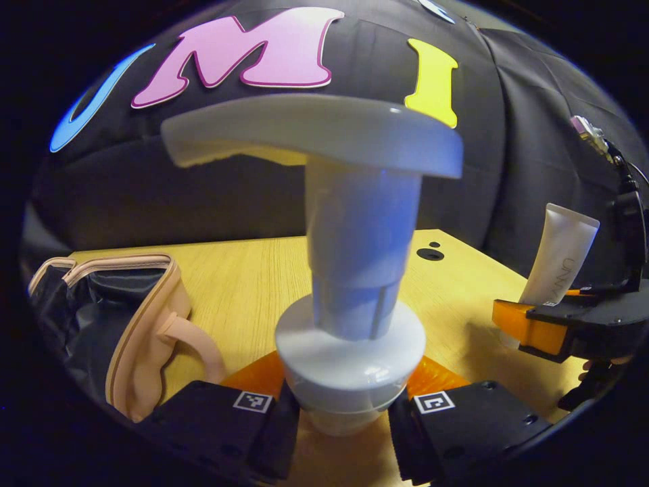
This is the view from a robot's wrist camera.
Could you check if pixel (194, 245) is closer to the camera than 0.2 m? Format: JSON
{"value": false}
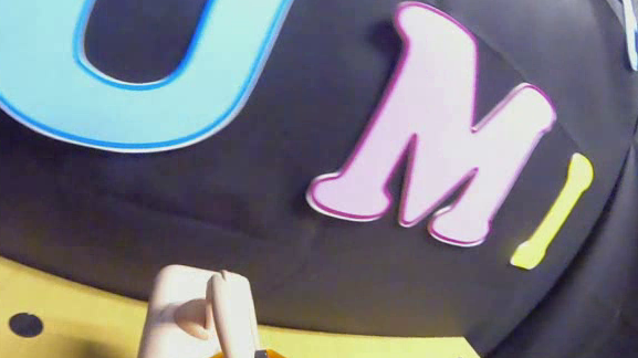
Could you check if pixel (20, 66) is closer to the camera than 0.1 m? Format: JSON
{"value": false}
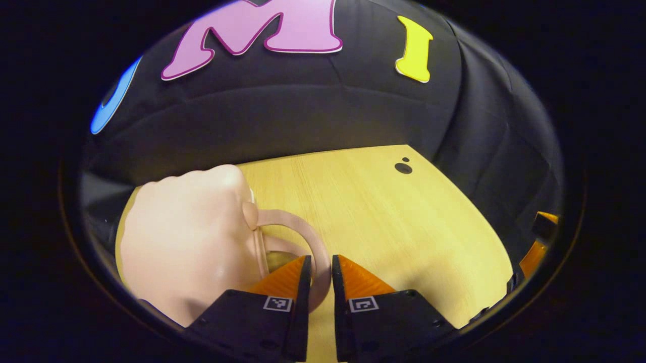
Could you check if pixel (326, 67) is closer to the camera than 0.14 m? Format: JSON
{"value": false}
